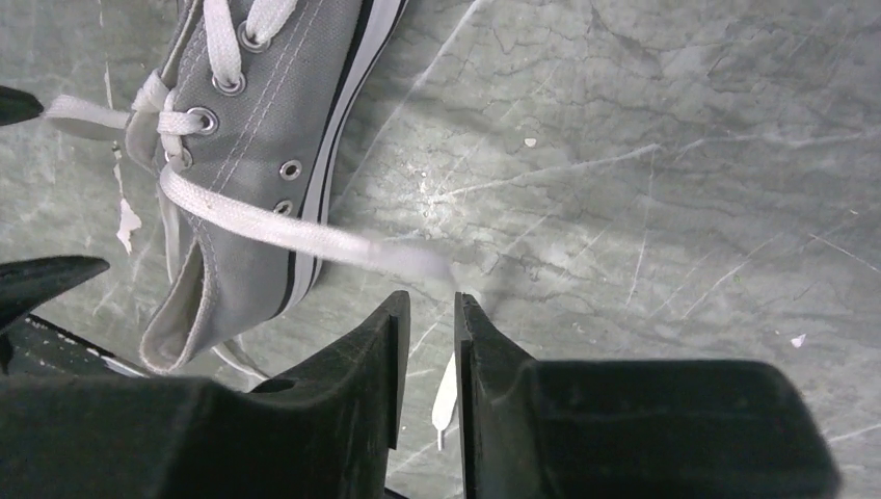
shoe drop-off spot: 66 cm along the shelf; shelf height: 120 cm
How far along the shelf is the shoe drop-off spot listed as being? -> The shoe drop-off spot is listed at 66 cm along the shelf.
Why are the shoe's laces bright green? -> They aren't green; they're whitish.
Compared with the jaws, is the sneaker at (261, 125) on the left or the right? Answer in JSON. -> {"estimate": "left"}
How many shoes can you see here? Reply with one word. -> One
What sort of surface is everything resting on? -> A scuffed, scratched grey surface
